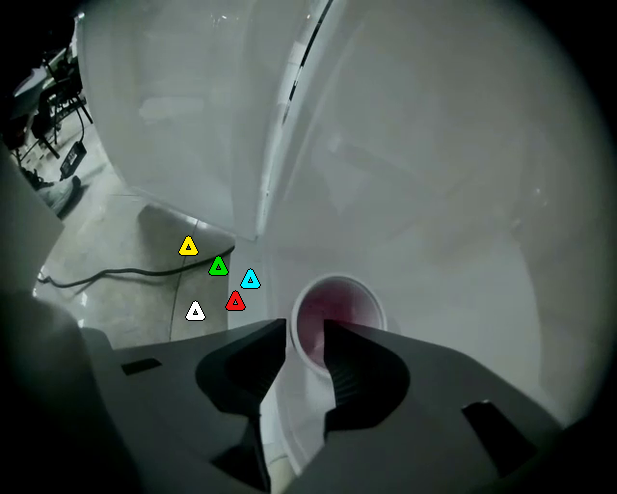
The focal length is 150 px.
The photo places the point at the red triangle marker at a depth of twenty centimetres.
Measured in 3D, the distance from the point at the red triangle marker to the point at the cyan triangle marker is four centimetres.
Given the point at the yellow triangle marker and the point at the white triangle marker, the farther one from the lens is the point at the yellow triangle marker.
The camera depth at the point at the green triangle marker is twenty-four centimetres.
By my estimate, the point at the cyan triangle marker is twenty-two centimetres from the camera.
